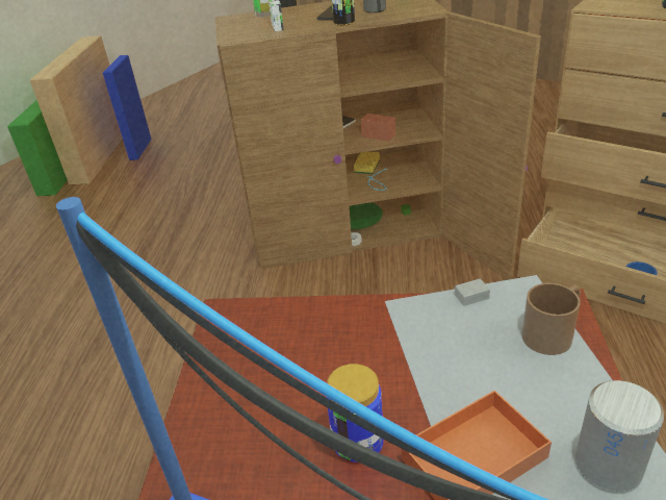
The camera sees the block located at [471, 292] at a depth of 0.973 m.
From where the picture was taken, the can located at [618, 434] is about 0.650 m away.
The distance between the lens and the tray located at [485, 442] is 0.770 m.
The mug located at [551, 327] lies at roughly 0.852 m from the camera.
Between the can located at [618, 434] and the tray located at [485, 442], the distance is 0.168 m.
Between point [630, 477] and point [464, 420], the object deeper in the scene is point [464, 420].
